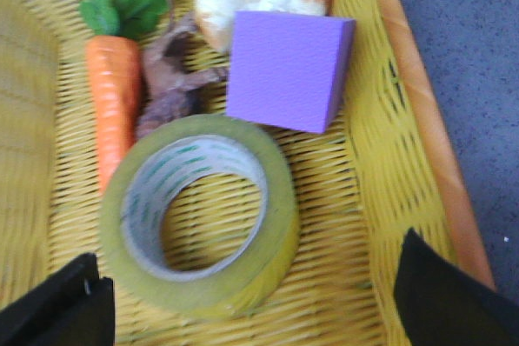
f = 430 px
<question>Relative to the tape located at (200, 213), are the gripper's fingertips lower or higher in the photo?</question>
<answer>The gripper's fingertips are lower in the photo.</answer>
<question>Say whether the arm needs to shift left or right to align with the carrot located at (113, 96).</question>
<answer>Pretty sure it's left.</answer>
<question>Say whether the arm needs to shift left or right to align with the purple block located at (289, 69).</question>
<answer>Pretty sure it's right.</answer>
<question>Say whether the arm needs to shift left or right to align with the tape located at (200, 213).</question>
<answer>Pretty sure it's left.</answer>
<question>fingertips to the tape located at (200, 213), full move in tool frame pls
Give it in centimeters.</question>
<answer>It's 3.3 centimeters left, 6.2 centimeters down and 16.1 centimeters forward.</answer>
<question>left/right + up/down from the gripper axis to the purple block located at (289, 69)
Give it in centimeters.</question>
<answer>Shift 2.2 centimeters right and 3.6 centimeters up.</answer>
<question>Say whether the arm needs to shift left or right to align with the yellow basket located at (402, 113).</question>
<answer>Pretty sure it's right.</answer>
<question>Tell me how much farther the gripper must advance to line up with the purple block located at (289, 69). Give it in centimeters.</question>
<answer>14.4 centimeters more.</answer>
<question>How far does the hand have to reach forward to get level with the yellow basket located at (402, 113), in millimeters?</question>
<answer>Approx. 121 millimeters.</answer>
